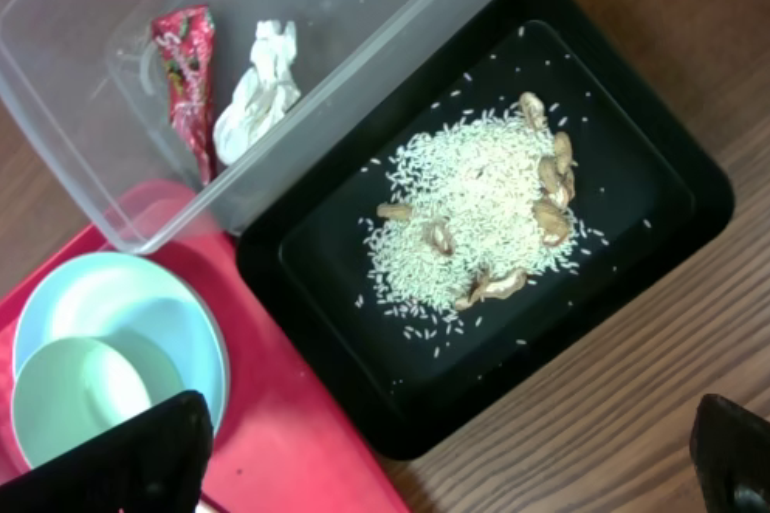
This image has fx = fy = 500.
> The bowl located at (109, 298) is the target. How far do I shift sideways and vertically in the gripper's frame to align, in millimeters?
Go 268 millimeters left and 136 millimeters down.
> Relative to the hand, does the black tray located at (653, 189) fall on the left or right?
From what I can see, right.
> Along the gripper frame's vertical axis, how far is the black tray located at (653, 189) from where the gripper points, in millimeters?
Shift 35 millimeters down.
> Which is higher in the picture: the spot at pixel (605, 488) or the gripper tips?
The gripper tips are higher in the picture.
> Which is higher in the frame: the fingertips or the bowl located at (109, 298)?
In the frame, the bowl located at (109, 298) appears higher than the fingertips.
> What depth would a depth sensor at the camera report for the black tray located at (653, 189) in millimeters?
316 millimeters from the camera.
